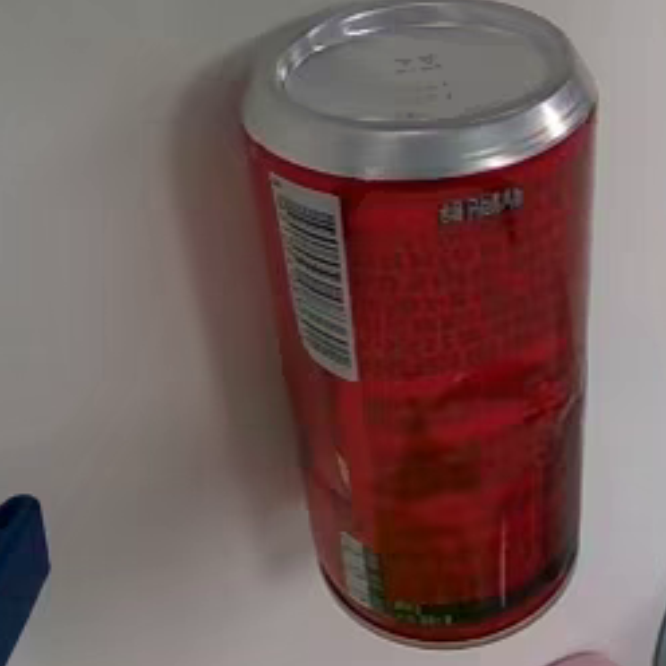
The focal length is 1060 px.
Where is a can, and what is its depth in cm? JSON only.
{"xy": [425, 218], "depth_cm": 13.8}
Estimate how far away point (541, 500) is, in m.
0.18
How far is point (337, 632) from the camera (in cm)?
24.2
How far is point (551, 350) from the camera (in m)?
0.16
